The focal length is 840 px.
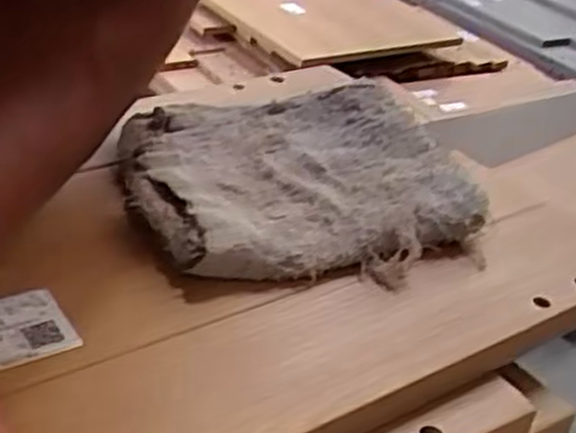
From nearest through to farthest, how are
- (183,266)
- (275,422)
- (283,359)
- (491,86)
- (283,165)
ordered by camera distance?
(275,422) → (283,359) → (183,266) → (283,165) → (491,86)

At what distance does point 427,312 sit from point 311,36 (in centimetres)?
188.6

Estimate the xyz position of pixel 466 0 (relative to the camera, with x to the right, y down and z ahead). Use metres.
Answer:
(0.439, -0.533, 2.149)

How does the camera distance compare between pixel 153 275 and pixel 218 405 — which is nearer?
pixel 218 405

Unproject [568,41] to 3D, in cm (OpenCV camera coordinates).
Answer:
(61.8, -38.5, 193.3)

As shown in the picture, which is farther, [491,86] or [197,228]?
[491,86]

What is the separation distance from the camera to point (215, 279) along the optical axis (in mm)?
357

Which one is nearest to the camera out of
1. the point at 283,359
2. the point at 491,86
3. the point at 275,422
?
the point at 275,422

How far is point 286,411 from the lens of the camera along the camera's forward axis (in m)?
0.299

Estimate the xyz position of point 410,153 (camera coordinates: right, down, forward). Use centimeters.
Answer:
(6.4, -3.3, 45.0)

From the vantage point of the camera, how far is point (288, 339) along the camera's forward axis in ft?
1.116

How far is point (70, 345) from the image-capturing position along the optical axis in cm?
31.9

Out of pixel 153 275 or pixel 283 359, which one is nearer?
pixel 283 359

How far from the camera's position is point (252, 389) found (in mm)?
310

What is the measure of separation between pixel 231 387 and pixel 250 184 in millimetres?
136

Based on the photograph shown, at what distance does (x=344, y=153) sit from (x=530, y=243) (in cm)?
10.6

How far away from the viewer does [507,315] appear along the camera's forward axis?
1.198 feet

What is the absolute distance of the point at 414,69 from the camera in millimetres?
1769

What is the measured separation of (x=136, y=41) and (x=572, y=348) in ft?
0.987

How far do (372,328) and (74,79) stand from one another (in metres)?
0.164

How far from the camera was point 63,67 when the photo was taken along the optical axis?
349 mm

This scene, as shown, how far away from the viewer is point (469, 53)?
1846 mm

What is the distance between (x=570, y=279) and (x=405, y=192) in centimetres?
8.6
